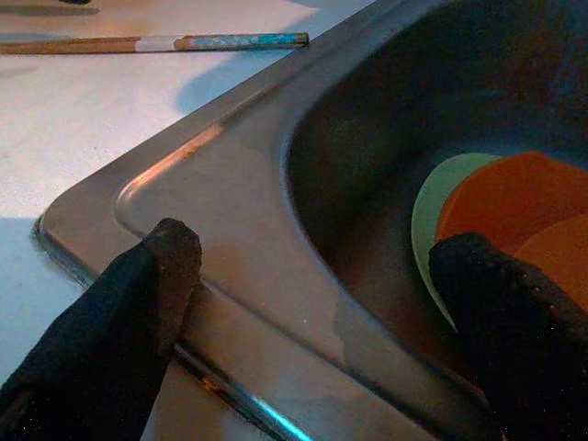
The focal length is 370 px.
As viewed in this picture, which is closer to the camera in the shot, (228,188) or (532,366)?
(532,366)

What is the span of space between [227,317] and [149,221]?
0.042m

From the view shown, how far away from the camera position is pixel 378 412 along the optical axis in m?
0.076

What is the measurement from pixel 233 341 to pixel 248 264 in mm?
21

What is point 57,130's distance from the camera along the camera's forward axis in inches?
6.74

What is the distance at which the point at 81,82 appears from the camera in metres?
0.202

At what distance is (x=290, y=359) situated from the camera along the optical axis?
8.3 centimetres

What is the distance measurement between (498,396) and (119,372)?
2.82 inches

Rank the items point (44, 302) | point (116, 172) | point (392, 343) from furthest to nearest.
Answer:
point (116, 172) > point (44, 302) > point (392, 343)

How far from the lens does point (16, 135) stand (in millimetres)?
172

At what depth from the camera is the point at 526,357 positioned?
0.068 meters

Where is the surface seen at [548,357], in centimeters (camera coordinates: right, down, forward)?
(4.3, 2.4, 6.3)

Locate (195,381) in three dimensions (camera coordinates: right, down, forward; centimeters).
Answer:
(-2.4, 4.0, 8.9)

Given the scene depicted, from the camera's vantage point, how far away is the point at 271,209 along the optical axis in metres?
0.115

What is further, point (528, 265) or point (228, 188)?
point (228, 188)

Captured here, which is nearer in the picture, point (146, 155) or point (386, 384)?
point (386, 384)

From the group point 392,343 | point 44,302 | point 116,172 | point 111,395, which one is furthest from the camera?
point 116,172

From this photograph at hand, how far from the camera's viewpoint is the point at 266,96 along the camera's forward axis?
0.165 m

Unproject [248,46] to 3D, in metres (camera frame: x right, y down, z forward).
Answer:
(-0.025, -0.095, 0.207)

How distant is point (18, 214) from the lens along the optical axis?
5.10 inches

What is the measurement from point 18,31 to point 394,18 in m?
0.262

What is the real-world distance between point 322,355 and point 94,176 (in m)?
0.103
